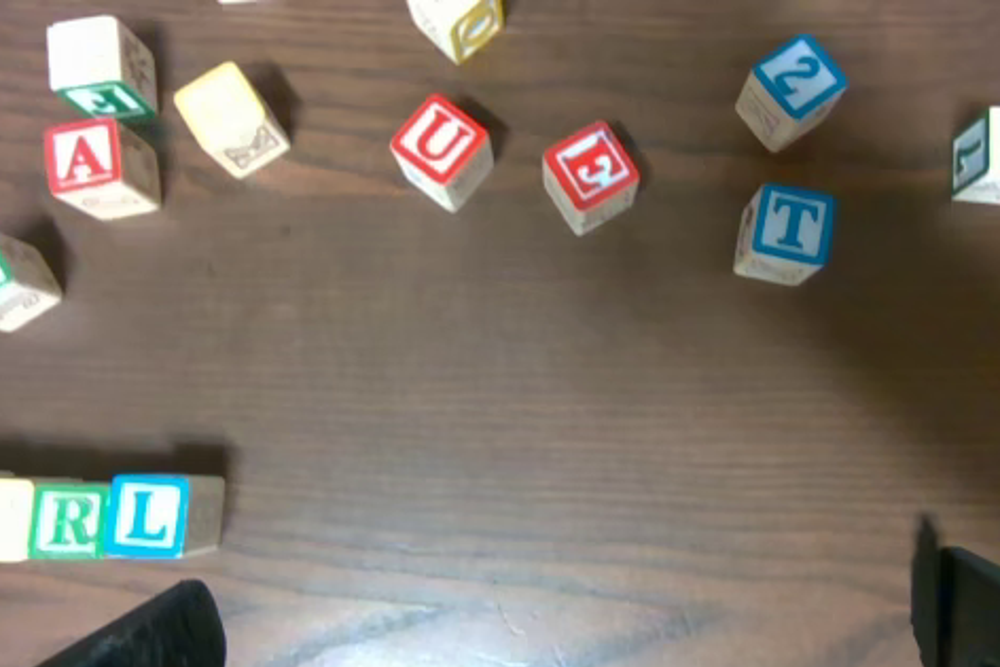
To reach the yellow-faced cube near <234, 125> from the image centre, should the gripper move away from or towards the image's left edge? towards
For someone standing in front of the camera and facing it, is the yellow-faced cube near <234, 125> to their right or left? right
